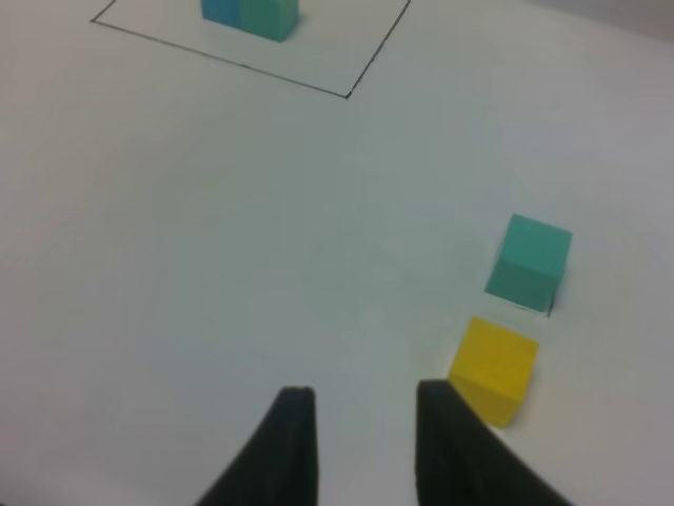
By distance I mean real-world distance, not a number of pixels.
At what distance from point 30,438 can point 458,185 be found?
33.4 cm

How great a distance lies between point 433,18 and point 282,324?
375 millimetres

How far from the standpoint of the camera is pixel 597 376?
0.40 m

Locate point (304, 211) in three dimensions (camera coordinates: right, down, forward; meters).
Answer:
(-0.025, -0.031, 0.468)

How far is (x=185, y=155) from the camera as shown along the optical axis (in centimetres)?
49.3

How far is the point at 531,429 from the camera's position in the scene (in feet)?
1.24

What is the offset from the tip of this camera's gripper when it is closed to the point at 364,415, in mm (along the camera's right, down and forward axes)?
(12, 65, 255)

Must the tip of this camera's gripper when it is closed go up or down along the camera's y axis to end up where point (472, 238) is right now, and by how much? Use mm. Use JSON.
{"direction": "up", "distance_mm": 41}

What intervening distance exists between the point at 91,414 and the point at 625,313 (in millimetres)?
342

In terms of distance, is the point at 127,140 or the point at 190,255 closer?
the point at 190,255

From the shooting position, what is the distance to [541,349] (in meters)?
0.41

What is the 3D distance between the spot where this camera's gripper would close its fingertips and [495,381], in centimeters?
25.3

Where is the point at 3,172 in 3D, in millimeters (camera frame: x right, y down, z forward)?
(-243, -59, 469)

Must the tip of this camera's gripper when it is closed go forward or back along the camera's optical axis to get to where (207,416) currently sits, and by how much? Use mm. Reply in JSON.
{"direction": "forward", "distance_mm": 247}

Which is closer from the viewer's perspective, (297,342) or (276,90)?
(297,342)

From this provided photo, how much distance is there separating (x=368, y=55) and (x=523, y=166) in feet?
0.59

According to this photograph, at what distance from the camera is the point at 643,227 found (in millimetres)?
483

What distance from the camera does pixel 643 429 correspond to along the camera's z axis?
0.10 metres

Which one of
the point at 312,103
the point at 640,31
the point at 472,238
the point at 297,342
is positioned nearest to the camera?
the point at 297,342

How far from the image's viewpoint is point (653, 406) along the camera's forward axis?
1.290 feet

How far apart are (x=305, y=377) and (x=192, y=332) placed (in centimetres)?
7.7

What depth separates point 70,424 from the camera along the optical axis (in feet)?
1.18

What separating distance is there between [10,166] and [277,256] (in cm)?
21.1

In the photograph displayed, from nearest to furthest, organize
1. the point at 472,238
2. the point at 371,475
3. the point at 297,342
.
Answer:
1. the point at 371,475
2. the point at 297,342
3. the point at 472,238

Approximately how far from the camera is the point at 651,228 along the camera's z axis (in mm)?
483

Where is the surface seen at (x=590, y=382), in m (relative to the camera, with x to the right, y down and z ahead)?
(0.154, 0.079, 0.397)

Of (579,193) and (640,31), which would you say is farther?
(640,31)
